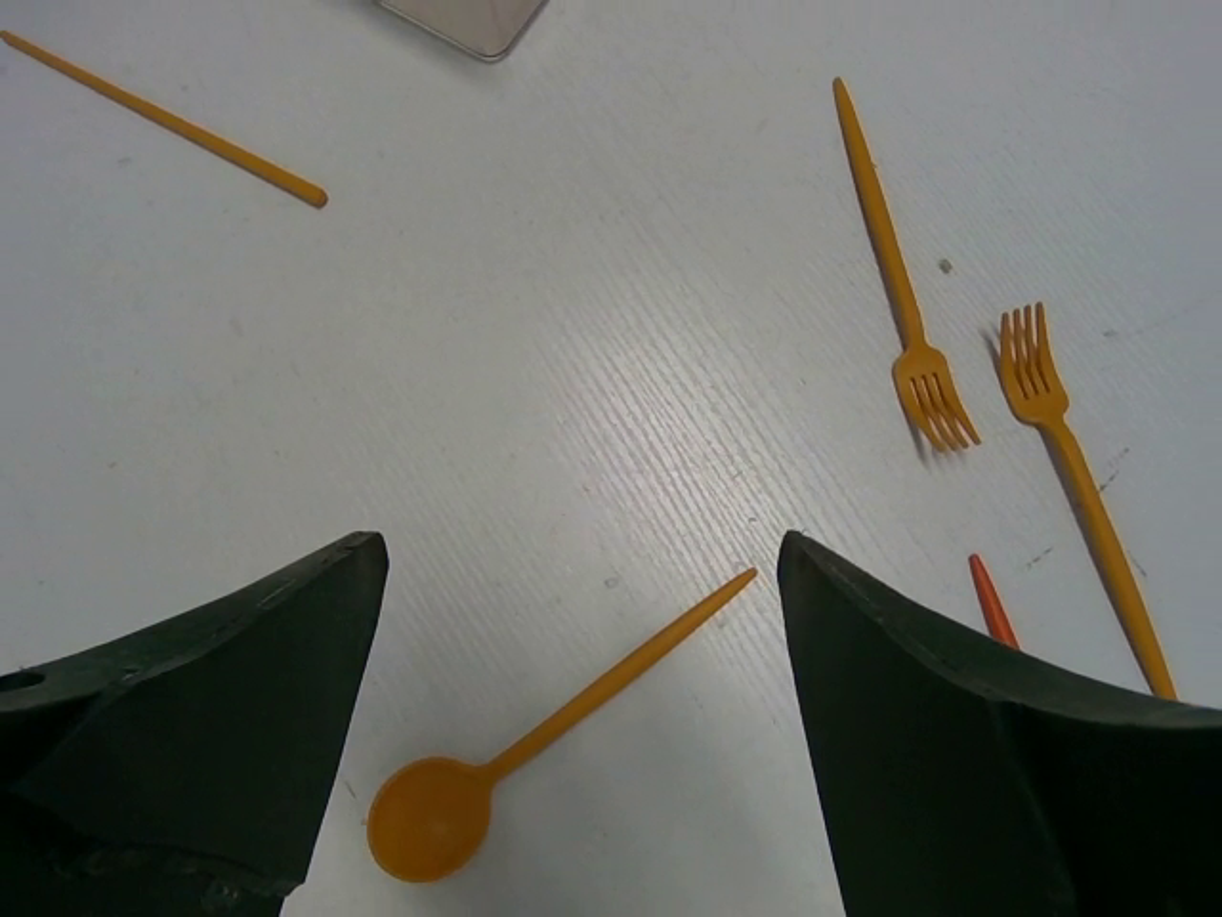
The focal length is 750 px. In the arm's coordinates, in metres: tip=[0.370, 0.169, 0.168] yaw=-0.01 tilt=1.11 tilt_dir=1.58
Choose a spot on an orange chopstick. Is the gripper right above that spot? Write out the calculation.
Orange chopstick: at (995, 616)
Spot straight below the gripper: (606, 595)
Error right in the image ≈ 0.153 m
Error up in the image ≈ -0.007 m
Image right, in the arm's axes = (cos(yaw), sin(yaw)) = (cos(-0.01), sin(-0.01)) = (1.000, -0.010)
Image up, in the arm's axes = (-sin(yaw), cos(yaw)) = (0.010, 1.000)
Move = error right × image right + error up × image up = 0.153 × (1.000, -0.010) + (-0.007) × (0.010, 1.000) = (0.153, -0.009) m
New position = tip + move = (0.370, 0.169) + (0.153, -0.009) = (0.523, 0.160) m
Length of the move = √(0.153² + (-0.009)²) = 0.153 m
Lined up (within 0.02 m)? 0.153 ≥ 0.02, so no
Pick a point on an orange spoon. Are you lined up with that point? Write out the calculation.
Orange spoon: at (430, 812)
Spot straight below the gripper: (606, 595)
Error right in the image ≈ -0.063 m
Error up in the image ≈ -0.082 m
Image right, in the arm's axes = (cos(yaw), sin(yaw)) = (cos(-0.01), sin(-0.01)) = (1.000, -0.010)
Image up, in the arm's axes = (-sin(yaw), cos(yaw)) = (0.010, 1.000)
Move = error right × image right + error up × image up = -0.063 × (1.000, -0.010) + (-0.082) × (0.010, 1.000) = (-0.064, -0.081) m
New position = tip + move = (0.370, 0.169) + (-0.064, -0.081) = (0.306, 0.088) m
Length of the move = √((-0.064)² + (-0.081)²) = 0.103 m
Lined up (within 0.02 m)? 0.103 ≥ 0.02, so no
